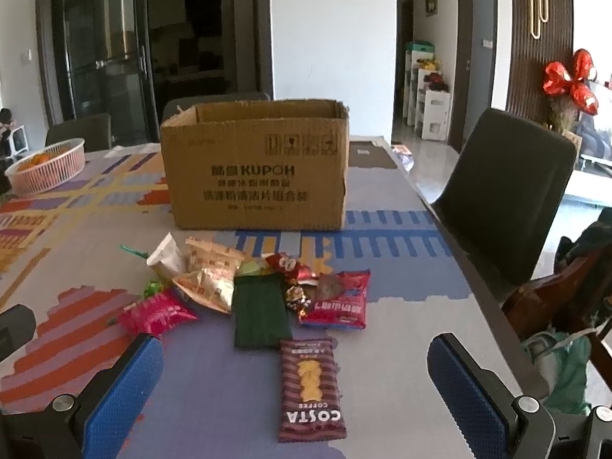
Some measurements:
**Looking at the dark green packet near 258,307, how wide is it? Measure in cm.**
5.0cm

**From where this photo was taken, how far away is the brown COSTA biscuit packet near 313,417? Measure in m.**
0.202m

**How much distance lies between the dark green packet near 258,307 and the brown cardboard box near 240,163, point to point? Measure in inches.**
6.9in

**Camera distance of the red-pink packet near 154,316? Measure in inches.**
10.3in

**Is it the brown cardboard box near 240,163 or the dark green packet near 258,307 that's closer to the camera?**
the dark green packet

